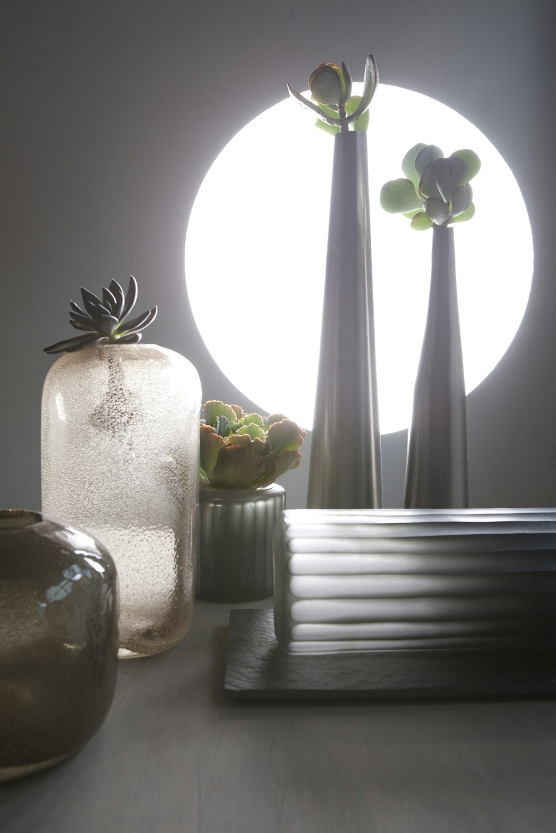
1. Length of the frosted glass vase seen at x=129, y=476? Reply in plain English.
Around 208mm, longest side.
2. Length of the green ceramic pot seen at x=238, y=542? Reply in plain English.
Around 91mm, longest side.
3. Would the frosted glass vase seen at x=129, y=476 go between two walls 200mm apart? (yes/no)
Yes.
